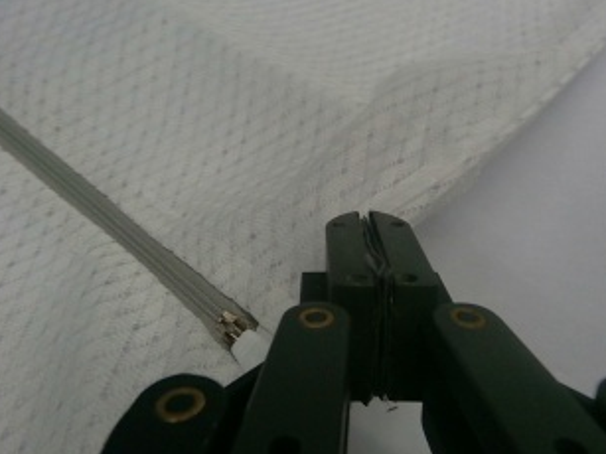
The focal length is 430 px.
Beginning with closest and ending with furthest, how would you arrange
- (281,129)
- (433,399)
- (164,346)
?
(433,399) → (164,346) → (281,129)

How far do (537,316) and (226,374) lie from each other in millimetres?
95

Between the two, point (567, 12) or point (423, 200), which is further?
point (567, 12)

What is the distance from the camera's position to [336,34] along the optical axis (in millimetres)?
195

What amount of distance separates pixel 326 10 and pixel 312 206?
0.118 m

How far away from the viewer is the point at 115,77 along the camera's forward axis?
0.593 feet

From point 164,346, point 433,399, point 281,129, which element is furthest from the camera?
point 281,129

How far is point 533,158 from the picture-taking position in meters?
0.151

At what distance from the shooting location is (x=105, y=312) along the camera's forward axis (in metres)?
0.127

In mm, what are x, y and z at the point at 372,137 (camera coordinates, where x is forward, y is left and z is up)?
(146, -24, 31)

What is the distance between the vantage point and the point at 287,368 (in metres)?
0.060

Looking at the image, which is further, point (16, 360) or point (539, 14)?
point (539, 14)

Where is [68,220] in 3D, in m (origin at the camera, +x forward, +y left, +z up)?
(0.155, 0.082, 0.002)

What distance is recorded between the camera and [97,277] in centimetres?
13.7

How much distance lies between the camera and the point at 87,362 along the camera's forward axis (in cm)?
11.9

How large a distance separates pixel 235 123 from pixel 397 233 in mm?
99

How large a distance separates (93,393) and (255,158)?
0.091 m

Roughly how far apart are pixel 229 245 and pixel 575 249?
4.45 inches

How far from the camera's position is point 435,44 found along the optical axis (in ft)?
0.623

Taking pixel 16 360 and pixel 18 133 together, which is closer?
pixel 16 360

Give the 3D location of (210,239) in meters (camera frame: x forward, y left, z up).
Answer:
(0.137, 0.029, -0.004)

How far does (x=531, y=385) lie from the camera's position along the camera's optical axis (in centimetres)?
5.3
